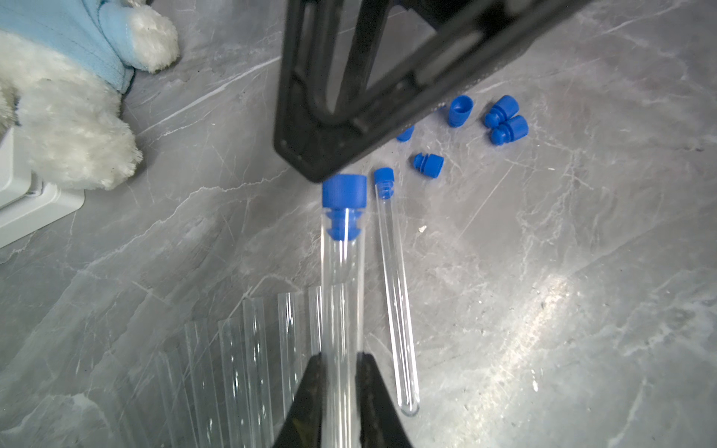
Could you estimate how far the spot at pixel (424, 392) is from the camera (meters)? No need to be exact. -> 0.17 m, roughly.
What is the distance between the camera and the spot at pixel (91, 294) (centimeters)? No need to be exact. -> That's 23 cm.
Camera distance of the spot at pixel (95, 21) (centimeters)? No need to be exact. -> I'd estimate 23 cm.
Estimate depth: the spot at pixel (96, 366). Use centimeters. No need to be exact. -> Around 22 cm.
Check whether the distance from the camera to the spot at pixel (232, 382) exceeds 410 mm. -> Nope.
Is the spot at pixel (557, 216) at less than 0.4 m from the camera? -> Yep.
